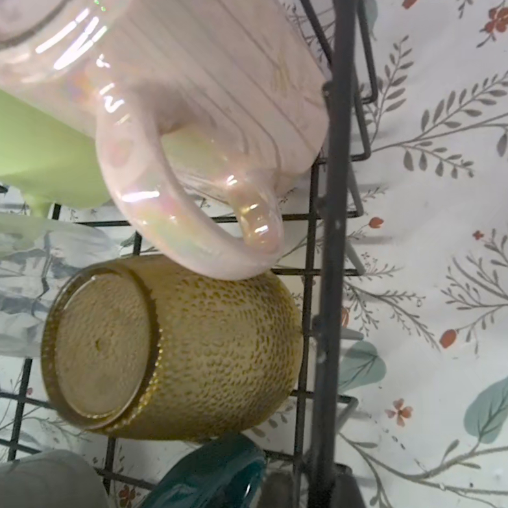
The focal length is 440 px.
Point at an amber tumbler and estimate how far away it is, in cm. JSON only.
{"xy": [170, 354], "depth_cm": 14.3}
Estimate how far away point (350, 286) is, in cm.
21.7
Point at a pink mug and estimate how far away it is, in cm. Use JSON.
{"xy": [128, 24], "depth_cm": 11.3}
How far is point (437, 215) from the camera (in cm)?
20.6
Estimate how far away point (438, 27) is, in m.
0.222
